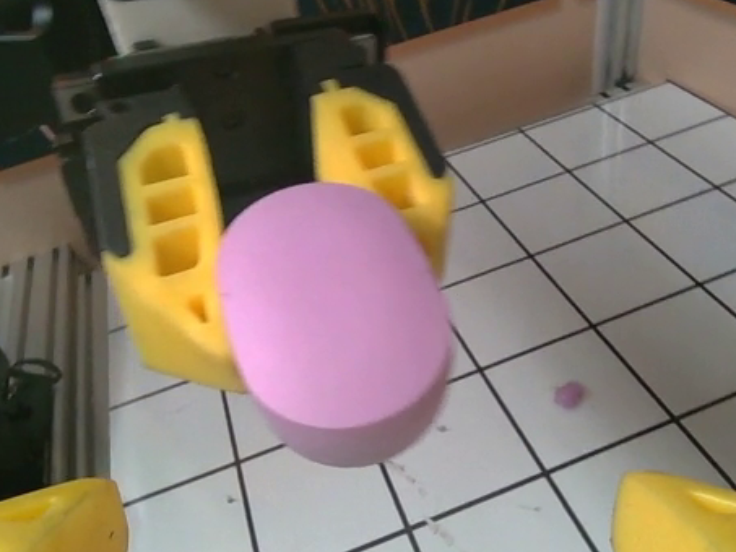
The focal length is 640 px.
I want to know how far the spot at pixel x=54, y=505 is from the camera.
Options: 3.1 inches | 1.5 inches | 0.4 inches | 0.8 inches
3.1 inches
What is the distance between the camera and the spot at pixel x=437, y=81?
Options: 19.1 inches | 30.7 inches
30.7 inches
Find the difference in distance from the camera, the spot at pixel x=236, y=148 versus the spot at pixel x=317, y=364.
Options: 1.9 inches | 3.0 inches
3.0 inches
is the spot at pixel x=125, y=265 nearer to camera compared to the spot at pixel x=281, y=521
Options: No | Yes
Yes
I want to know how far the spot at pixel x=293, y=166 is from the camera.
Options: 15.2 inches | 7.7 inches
7.7 inches
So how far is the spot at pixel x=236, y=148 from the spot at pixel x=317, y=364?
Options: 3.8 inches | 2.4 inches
3.8 inches
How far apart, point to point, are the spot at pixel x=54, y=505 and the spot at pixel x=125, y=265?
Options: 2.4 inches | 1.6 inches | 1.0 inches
2.4 inches
